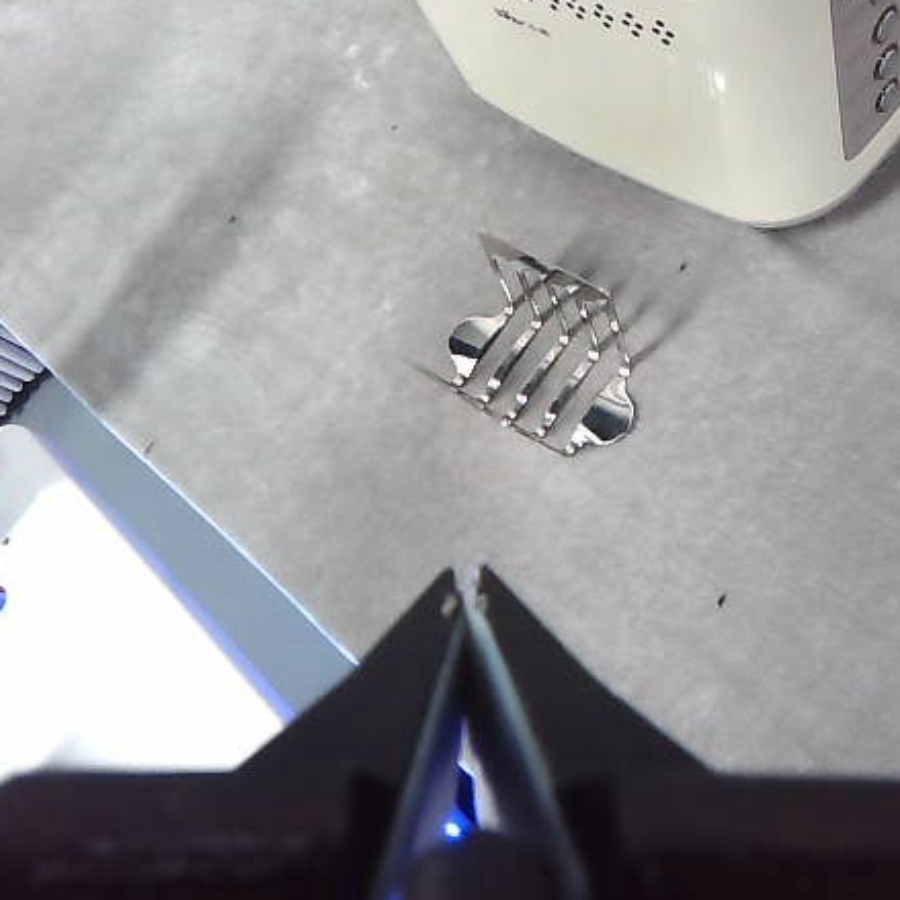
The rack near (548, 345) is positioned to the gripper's right.
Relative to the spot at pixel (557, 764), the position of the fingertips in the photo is higher.
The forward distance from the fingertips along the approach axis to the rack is 14 in.
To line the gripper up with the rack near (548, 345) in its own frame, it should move 2 in right and 3 in down.
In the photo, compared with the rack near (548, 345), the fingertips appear lower.
